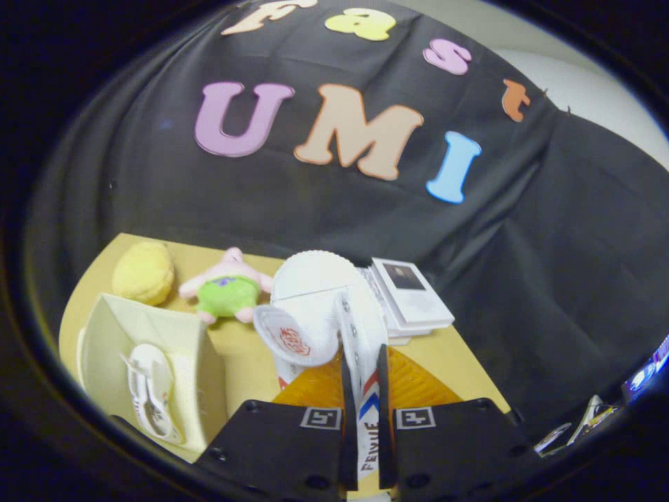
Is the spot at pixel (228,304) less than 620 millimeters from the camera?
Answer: Yes
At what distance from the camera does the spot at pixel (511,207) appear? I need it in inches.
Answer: About 31.7 inches
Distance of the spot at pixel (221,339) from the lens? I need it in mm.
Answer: About 397 millimeters
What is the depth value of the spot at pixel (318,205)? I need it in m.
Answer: About 0.755 meters
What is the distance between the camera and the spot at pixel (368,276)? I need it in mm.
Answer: About 639 millimeters
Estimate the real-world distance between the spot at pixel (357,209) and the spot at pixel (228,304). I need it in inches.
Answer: About 21.7 inches
